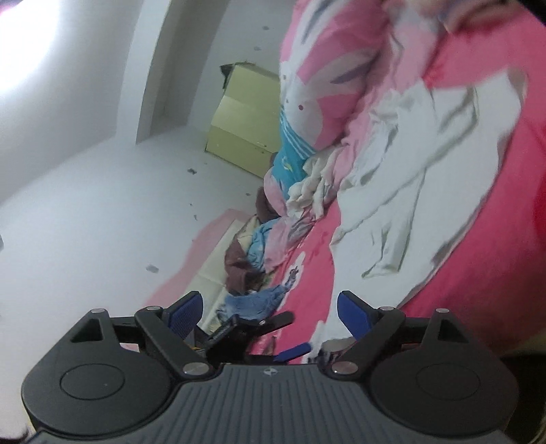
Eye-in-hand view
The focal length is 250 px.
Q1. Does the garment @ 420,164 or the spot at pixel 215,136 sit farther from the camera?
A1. The spot at pixel 215,136 is further away.

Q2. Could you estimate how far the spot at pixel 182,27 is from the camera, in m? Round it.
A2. Approximately 2.06 metres.

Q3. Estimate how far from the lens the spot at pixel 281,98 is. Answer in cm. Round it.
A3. Around 91 centimetres.

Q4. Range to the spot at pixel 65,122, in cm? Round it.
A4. The spot at pixel 65,122 sits about 159 centimetres away.

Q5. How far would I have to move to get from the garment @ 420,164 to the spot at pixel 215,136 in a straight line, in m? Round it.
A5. Straight line: 2.53 metres.

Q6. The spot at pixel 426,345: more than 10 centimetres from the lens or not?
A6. Nope.

